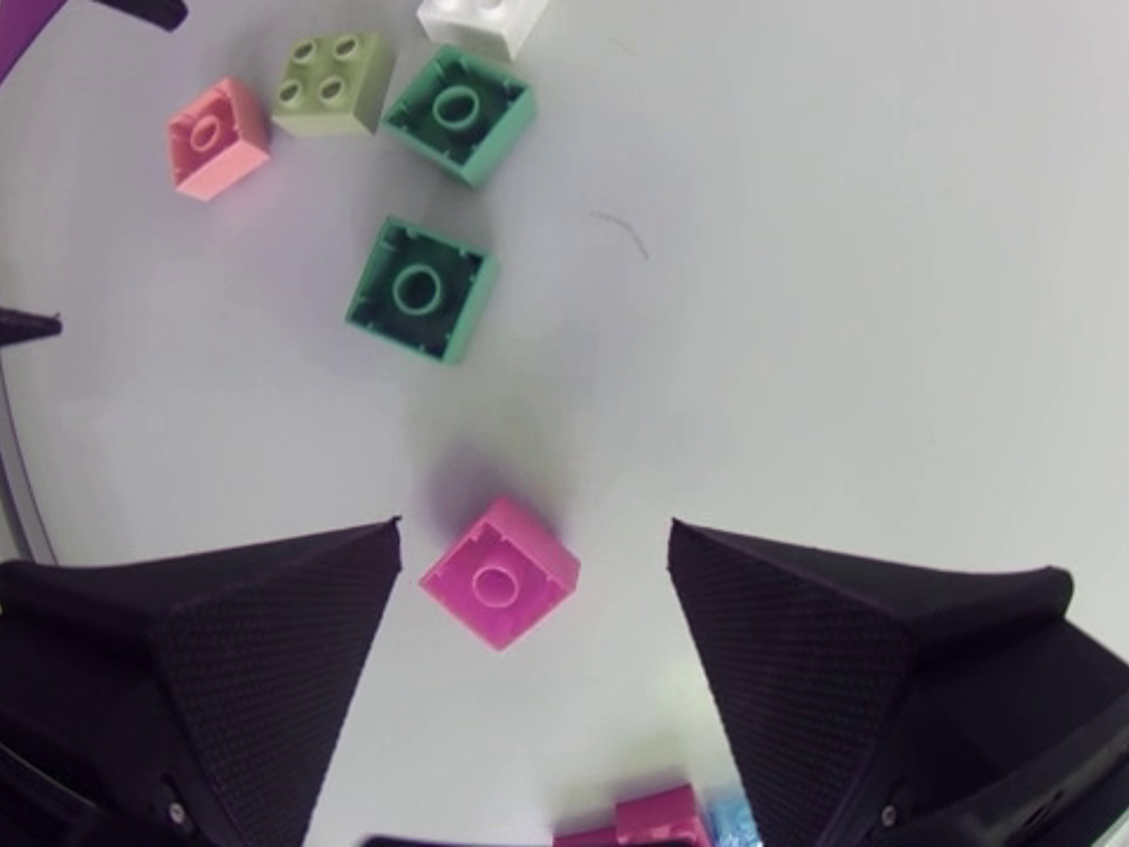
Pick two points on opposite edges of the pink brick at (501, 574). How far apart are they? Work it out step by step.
True span ≈ 3.1 cm
Opposite edges: (463, 536), (542, 615)
Apparent span = √((542 − 463)² + (615 − 536)²) = 112 px
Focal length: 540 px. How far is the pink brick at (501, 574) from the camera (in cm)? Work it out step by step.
Depth = focal length × true span ÷ apparent span = 540 × 3.1 ÷ 112 = 14.9 cm
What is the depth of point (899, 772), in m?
0.039
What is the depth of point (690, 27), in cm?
14.4
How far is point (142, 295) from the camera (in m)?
0.168
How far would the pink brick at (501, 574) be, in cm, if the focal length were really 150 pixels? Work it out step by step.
Depth = focal length × true span ÷ apparent span = 150 × 3.1 ÷ 112 = 4.2 cm
